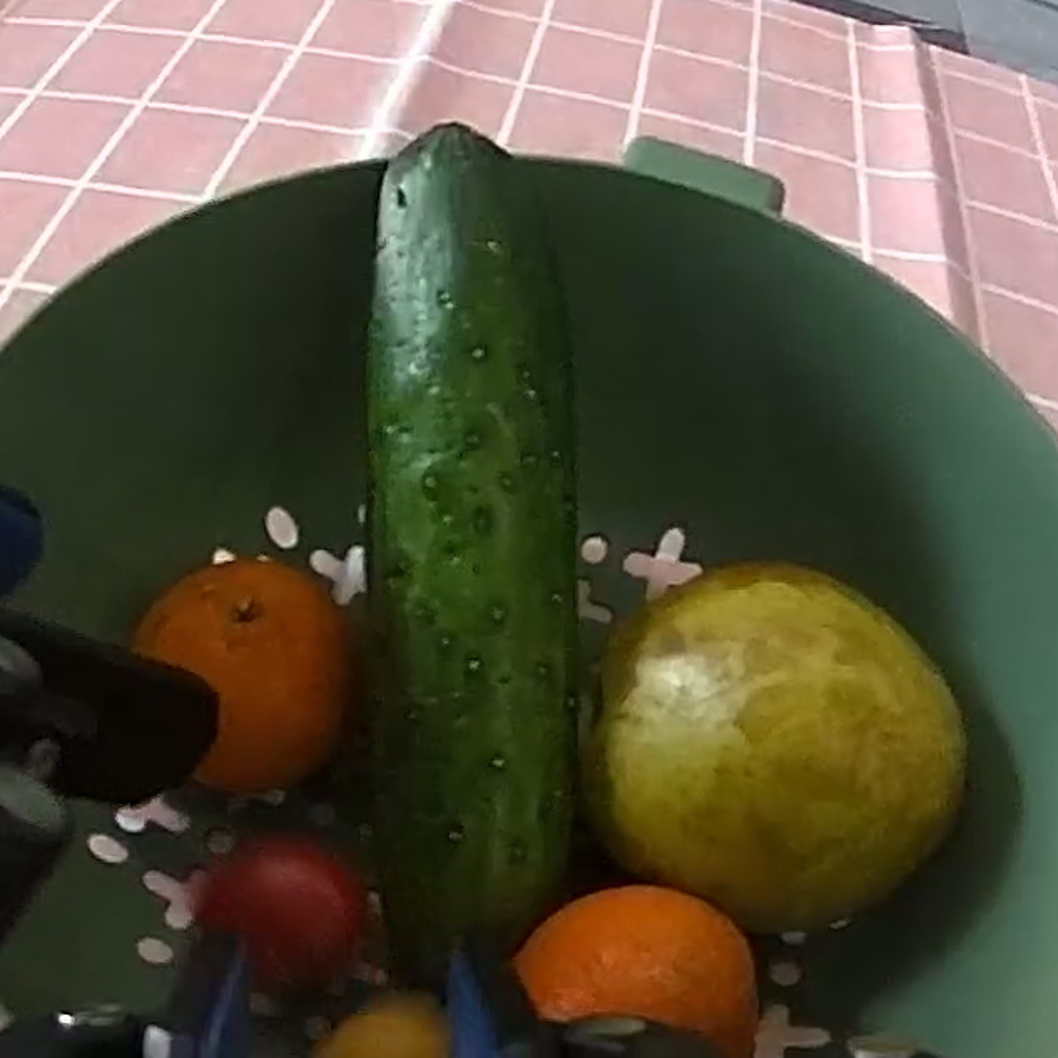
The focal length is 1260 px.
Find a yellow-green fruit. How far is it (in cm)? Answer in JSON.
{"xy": [774, 759], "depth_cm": 18.4}
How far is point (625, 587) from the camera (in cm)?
26.0
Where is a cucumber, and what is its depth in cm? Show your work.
Location: (477, 654)
Opposite edges: (366, 560), (575, 557)
Span in the image = √((575 - 366)² + (560 - 557)²) = 209 px
Physical span ≈ 3.5 cm
Distance = focal length × physical span / span in the image = 1260 × 3.5 / 209 = 21.1 cm
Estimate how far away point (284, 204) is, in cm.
21.8
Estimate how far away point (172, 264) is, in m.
0.212
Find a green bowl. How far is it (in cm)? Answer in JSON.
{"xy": [774, 398], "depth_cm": 23.0}
